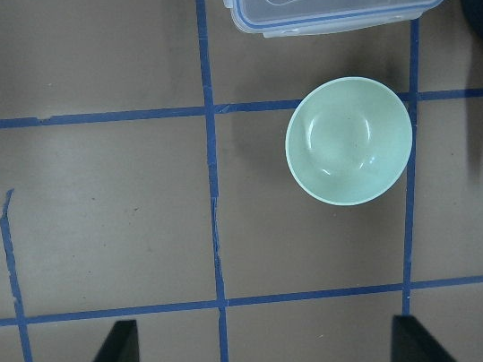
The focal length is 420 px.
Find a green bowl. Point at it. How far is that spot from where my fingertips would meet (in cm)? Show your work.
Where the fingertips would meet: at (261, 326), depth ≈ 16.0 cm
Green bowl: at (349, 131), depth ≈ 48.7 cm
Forward = object depth - fingertip depth = 48.7 - 16.0 = 32.7 cm
Right of the fingertips ≈ 12.7 cm
Down from the fingertips ≈ -11.1 cm
Total distance = sqrt(forward^2 + right^2 + down^2) = sqrt(32.7^2 + 12.7^2 + (-11.1)^2) = 36.8 cm
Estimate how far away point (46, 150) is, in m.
0.471
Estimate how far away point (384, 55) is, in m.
0.475
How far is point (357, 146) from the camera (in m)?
0.491
